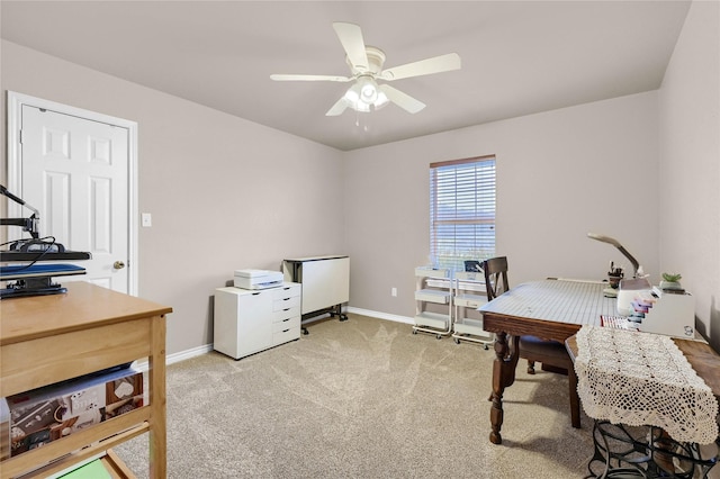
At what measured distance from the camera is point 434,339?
139 inches

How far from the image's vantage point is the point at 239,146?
345 centimetres

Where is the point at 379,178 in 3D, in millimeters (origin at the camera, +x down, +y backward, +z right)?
(-857, -4457, 275)

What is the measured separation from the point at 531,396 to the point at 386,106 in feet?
9.01

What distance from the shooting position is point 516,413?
6.77ft

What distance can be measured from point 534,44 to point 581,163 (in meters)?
1.51

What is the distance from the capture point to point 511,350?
2.01 m

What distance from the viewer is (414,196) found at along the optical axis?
416cm

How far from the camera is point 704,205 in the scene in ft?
5.26

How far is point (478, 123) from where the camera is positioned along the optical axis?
359cm

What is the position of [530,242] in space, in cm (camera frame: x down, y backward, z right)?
(3, -337, 180)

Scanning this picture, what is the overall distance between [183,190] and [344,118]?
1.77 m

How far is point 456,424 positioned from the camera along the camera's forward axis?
6.36 ft

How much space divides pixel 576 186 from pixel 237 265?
3559 millimetres

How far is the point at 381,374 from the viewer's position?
2.63 meters

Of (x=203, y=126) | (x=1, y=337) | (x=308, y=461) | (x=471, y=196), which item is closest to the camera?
(x=1, y=337)

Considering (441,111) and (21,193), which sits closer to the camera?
(21,193)

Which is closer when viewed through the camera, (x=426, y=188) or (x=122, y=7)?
(x=122, y=7)

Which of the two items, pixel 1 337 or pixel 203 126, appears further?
pixel 203 126

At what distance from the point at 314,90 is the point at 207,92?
3.19 ft

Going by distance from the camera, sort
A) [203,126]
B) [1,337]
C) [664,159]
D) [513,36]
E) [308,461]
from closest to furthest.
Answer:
[1,337] → [308,461] → [513,36] → [664,159] → [203,126]

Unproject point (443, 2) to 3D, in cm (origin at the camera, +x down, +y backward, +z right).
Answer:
(-128, -173, 45)

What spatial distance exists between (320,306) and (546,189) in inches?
113
